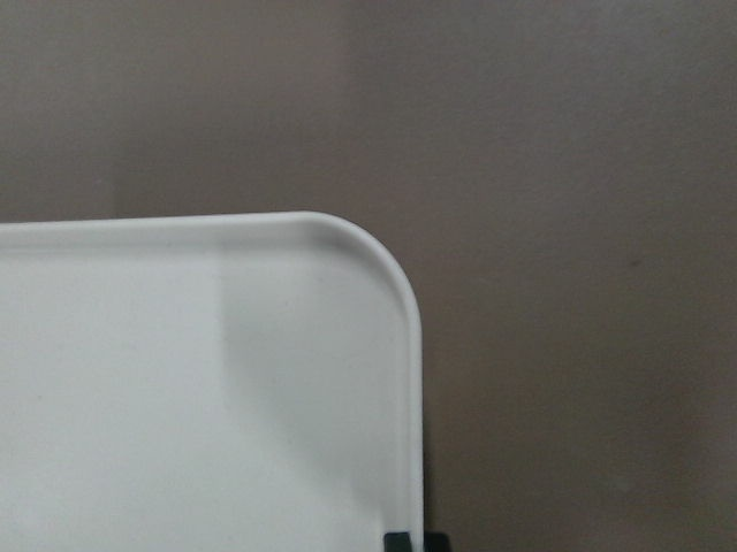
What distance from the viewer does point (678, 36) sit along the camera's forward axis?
209mm

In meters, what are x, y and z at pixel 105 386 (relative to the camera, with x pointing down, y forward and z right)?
(0.038, 0.179, -0.089)

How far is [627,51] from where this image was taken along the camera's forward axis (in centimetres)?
21.5

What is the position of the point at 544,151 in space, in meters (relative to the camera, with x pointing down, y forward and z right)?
(-0.052, 0.226, 0.074)

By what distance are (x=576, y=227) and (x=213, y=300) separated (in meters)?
0.149

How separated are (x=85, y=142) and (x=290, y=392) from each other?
0.710 feet

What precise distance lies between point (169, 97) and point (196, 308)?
0.484 ft

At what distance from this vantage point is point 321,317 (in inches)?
6.90

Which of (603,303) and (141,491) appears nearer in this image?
(141,491)

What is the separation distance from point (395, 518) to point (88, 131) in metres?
0.265

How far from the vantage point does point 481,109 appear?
0.234 meters

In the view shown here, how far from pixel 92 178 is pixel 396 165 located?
0.177m

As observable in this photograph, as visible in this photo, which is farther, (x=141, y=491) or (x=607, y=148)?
(x=607, y=148)

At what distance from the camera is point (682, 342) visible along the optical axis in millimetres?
212

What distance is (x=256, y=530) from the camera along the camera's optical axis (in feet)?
0.576

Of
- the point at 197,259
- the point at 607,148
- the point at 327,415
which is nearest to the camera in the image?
the point at 327,415

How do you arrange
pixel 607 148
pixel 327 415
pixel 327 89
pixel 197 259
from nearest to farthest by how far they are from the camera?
pixel 327 415, pixel 197 259, pixel 607 148, pixel 327 89

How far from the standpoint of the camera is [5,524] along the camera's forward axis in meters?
0.195

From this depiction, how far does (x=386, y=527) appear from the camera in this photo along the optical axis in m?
0.168

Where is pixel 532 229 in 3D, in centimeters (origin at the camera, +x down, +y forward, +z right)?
(-1.9, 22.9, 7.0)

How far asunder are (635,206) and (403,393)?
4.91 inches

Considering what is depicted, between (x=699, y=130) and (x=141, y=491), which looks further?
(x=699, y=130)

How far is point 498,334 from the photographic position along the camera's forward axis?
0.769ft
